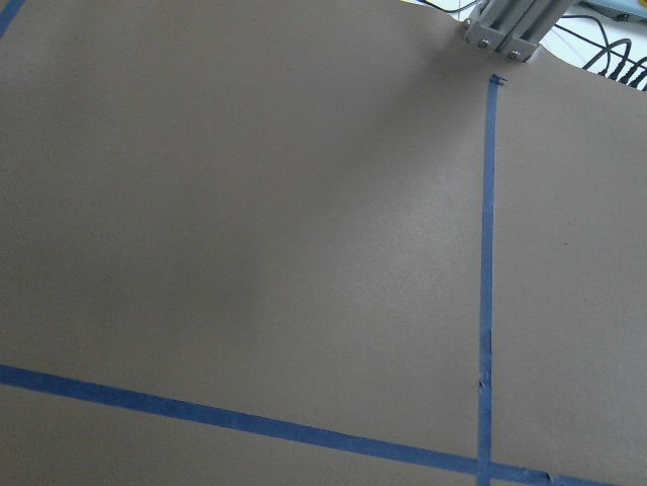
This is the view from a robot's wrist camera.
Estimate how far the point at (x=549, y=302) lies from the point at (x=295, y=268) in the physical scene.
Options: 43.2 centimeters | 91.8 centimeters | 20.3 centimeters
20.3 centimeters
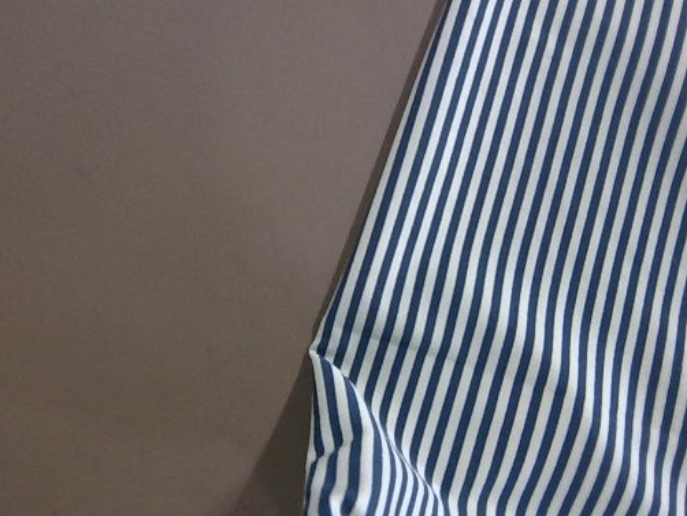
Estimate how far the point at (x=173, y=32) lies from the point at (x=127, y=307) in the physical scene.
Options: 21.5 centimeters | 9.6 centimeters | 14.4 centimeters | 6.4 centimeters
9.6 centimeters
